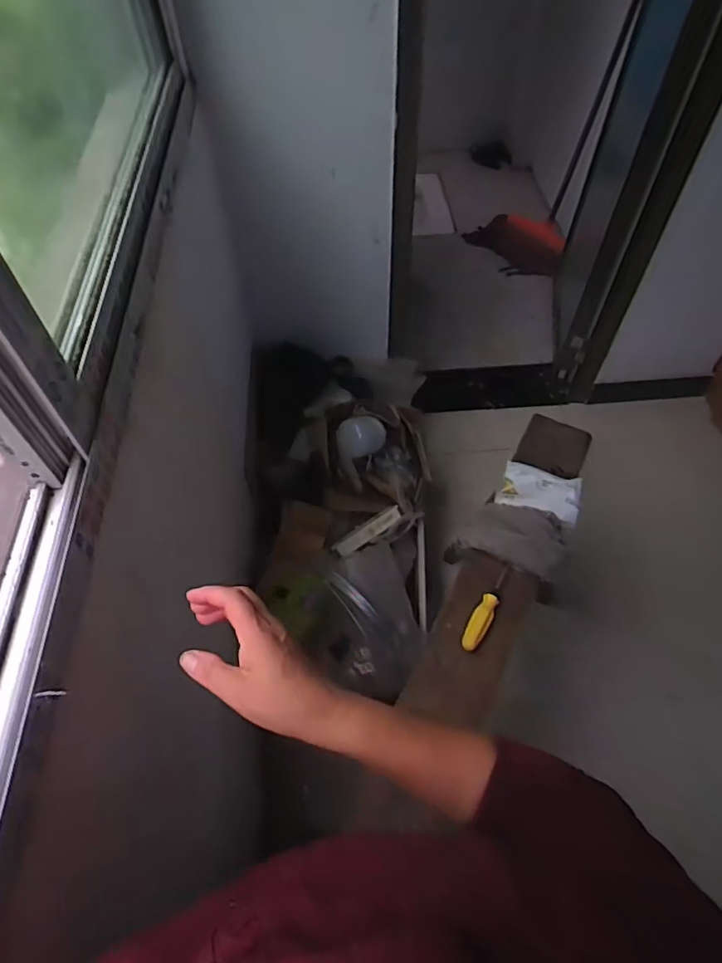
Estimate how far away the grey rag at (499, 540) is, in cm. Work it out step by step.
Edge pixels: (458, 530), (565, 551)
Physical size ≈ 19.5 cm
Apparent size = √((565 − 458)² + (551 − 530)²) = 109 px
Focal length ≈ 560 px
Distance from the camera = focal length × physical size ÷ apparent size = 560 × 19.5 ÷ 109 = 100.2 cm
